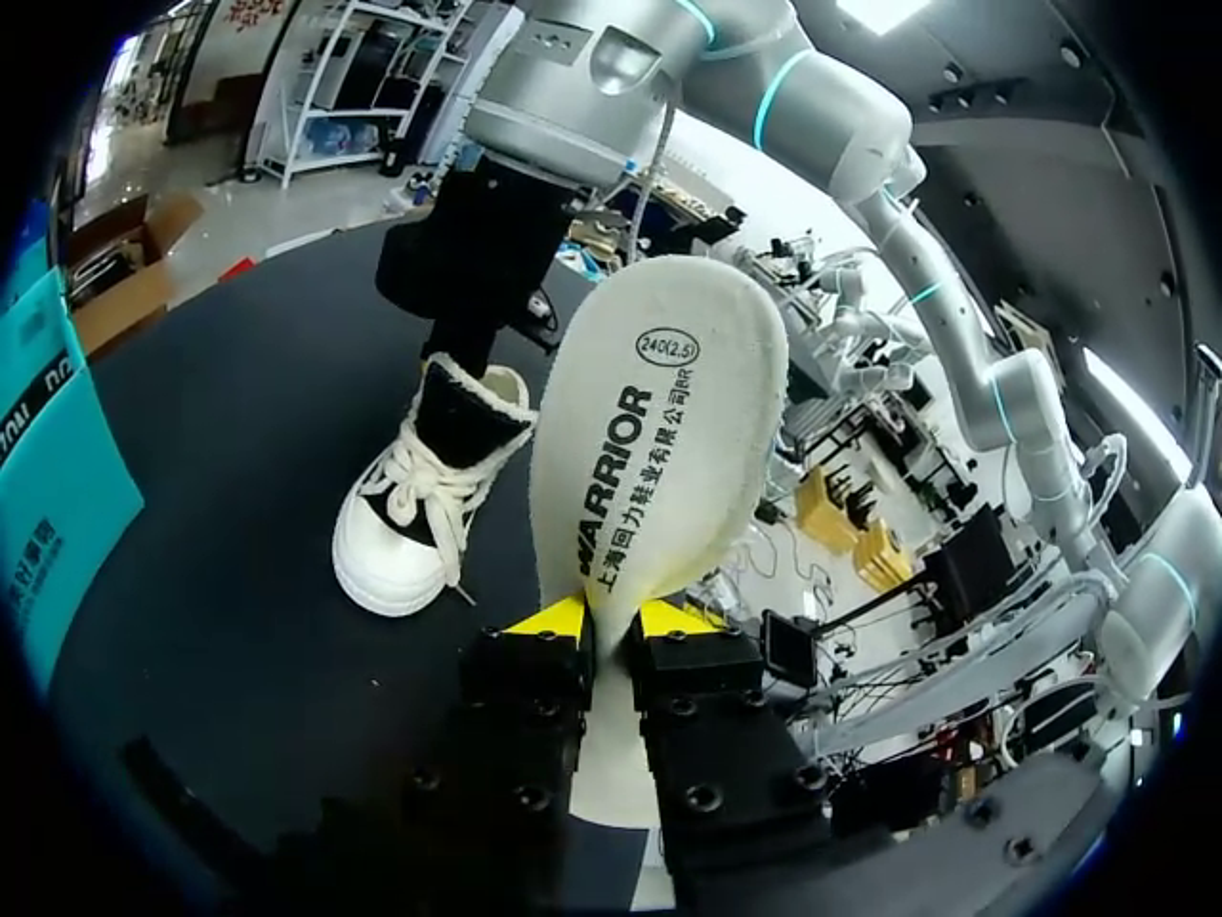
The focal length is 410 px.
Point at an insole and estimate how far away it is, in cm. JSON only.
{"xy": [659, 438], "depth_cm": 9.8}
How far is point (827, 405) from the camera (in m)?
1.869
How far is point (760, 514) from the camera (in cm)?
206.1
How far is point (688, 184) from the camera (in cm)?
360.4
